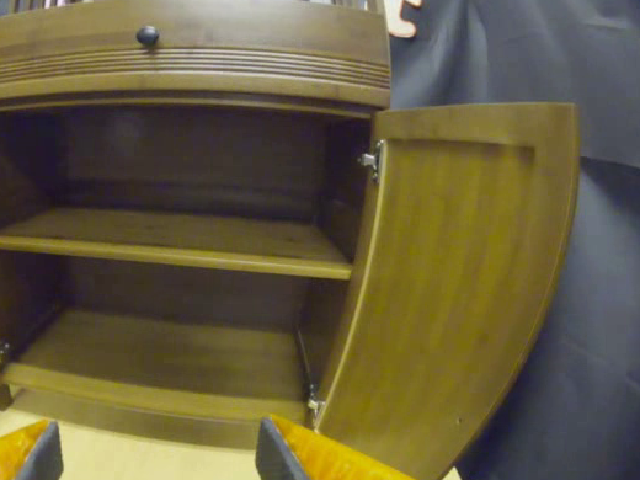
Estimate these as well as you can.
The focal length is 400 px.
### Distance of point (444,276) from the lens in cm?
33.8 centimeters

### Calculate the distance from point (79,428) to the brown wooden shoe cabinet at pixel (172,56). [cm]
69.8 centimeters

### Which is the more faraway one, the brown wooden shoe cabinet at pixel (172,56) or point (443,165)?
The brown wooden shoe cabinet at pixel (172,56)

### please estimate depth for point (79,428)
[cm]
52.3 centimeters

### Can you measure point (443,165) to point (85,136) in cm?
68.9 centimeters

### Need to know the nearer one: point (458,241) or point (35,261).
Point (458,241)

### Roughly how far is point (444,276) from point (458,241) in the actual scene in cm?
3.7 centimeters

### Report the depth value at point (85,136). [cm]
67.6 centimeters

